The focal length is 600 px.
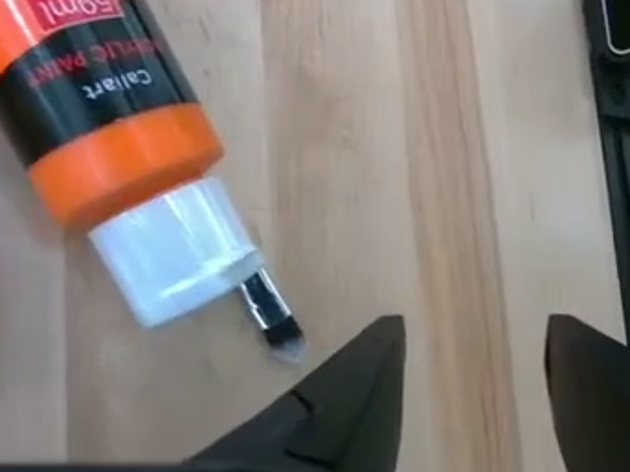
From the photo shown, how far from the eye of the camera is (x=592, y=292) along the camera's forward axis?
207mm

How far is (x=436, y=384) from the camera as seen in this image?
0.557ft

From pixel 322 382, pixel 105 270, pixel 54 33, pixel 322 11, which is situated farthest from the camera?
pixel 322 11

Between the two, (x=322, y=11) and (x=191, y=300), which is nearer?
(x=191, y=300)

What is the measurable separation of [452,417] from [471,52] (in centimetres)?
11.9

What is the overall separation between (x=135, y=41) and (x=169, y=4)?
1.70 inches

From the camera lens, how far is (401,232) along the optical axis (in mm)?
172

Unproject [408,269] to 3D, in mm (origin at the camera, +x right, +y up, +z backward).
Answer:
(28, -10, -172)

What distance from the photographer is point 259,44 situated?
16.1 centimetres

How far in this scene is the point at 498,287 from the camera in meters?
0.19

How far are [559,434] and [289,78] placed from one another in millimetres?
112

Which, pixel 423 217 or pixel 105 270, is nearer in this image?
pixel 105 270

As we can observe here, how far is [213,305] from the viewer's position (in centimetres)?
14.5

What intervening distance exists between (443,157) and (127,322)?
0.10m

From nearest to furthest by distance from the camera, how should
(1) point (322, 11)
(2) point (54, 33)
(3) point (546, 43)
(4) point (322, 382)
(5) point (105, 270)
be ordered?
(4) point (322, 382)
(2) point (54, 33)
(5) point (105, 270)
(1) point (322, 11)
(3) point (546, 43)

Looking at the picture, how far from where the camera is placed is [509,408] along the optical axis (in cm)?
18.1

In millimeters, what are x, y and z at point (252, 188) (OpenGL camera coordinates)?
(-15, 12, -154)

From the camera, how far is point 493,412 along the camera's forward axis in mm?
178

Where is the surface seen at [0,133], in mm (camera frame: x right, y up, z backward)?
(-61, 21, -132)

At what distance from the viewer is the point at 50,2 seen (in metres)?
0.11

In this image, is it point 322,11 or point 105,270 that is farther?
point 322,11

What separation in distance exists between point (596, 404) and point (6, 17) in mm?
111

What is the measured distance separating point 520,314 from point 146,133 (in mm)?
132
